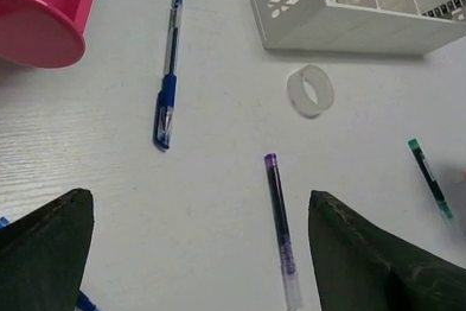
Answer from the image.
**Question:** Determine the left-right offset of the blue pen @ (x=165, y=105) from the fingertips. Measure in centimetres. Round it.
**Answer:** left: 4

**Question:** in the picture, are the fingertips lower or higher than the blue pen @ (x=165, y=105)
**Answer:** lower

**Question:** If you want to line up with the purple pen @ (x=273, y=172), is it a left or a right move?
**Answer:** right

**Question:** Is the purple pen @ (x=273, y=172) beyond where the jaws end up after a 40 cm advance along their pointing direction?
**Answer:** no

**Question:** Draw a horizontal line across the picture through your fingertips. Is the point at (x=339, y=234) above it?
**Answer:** no

